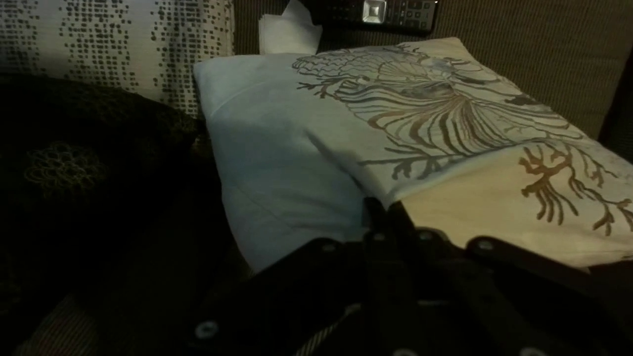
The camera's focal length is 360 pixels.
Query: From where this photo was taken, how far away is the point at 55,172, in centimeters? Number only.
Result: 34.1
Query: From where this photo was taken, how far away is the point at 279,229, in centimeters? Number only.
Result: 17.8
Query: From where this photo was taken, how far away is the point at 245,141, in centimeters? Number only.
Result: 20.2
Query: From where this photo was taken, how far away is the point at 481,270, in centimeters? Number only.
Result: 10.1
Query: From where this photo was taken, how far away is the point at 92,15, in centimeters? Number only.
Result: 48.9
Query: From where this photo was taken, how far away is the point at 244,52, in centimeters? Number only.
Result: 61.8
